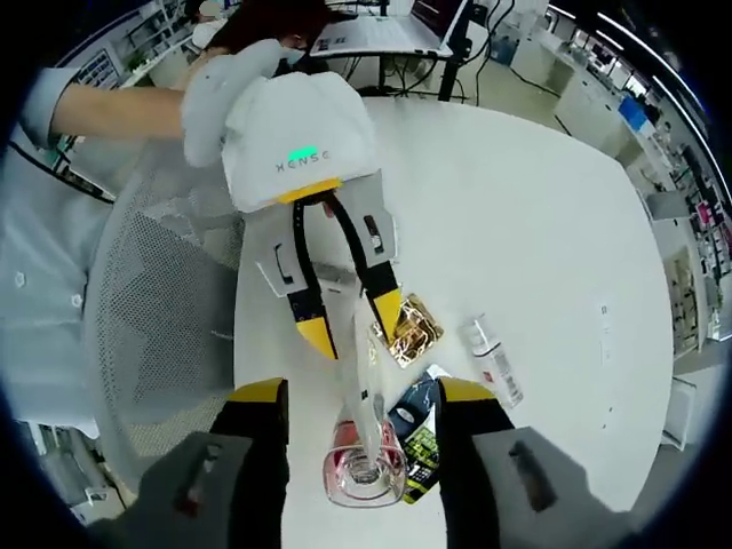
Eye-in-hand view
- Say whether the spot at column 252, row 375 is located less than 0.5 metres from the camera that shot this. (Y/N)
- Y.
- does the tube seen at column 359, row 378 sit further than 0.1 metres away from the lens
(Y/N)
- N.
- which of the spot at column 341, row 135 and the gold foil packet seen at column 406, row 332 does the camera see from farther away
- The gold foil packet seen at column 406, row 332.
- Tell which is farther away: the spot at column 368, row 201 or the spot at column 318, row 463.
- The spot at column 318, row 463.
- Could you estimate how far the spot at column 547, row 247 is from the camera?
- 0.301 metres.
